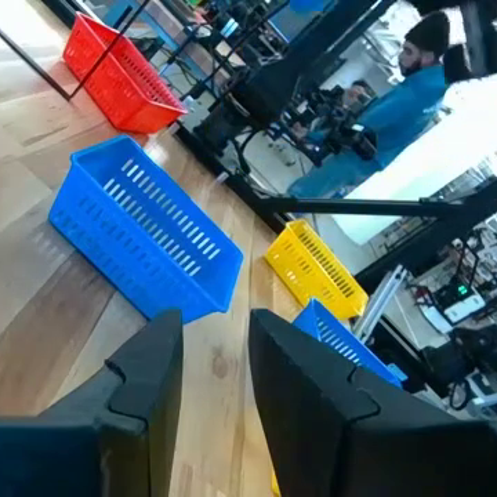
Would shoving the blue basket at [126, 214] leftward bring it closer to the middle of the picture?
no

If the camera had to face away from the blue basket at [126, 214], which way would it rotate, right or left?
right

